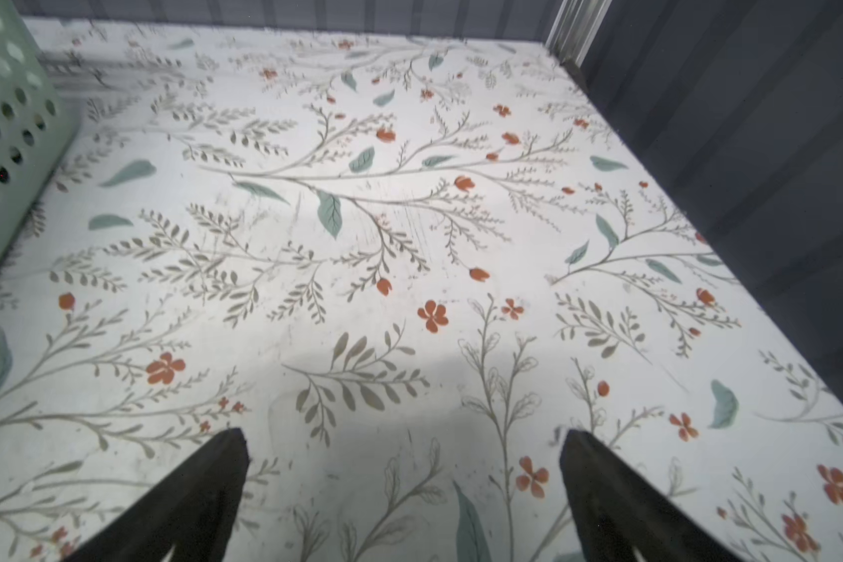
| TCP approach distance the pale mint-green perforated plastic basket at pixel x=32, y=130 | 148 mm |
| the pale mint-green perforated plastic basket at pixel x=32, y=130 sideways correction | 230 mm to the left |
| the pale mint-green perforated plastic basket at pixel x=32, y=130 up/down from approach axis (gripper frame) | 62 mm up |
